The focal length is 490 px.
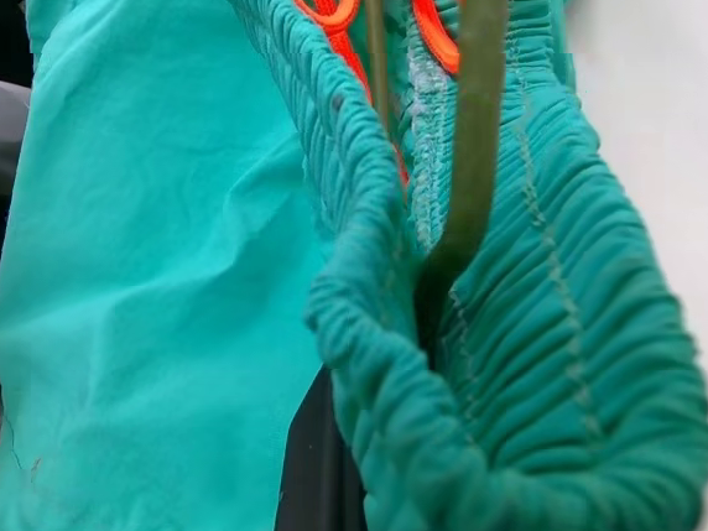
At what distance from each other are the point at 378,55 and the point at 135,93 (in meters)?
0.093

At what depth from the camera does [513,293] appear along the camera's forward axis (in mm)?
67

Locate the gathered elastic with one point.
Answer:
[569, 344]

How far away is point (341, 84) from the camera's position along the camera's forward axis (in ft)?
0.235

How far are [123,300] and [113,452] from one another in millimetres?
41

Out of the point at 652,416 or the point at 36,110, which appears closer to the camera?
the point at 652,416

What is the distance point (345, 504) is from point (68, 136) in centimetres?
15.9

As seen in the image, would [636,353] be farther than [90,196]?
No

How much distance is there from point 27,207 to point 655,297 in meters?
0.180

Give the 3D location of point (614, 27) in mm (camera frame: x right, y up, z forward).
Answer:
(104, 95, 197)

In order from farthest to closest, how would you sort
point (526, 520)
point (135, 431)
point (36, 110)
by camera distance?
point (36, 110)
point (135, 431)
point (526, 520)

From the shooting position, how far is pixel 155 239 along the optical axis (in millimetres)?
149

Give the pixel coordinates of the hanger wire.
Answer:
(477, 135)

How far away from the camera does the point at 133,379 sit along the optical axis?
12.9 cm

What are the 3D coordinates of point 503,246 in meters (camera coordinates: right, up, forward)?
(0.021, 0.003, 0.069)

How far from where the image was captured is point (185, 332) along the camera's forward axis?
132mm

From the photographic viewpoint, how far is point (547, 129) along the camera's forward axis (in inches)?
3.05

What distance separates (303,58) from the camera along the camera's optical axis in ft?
0.268

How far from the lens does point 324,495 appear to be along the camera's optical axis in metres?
0.060
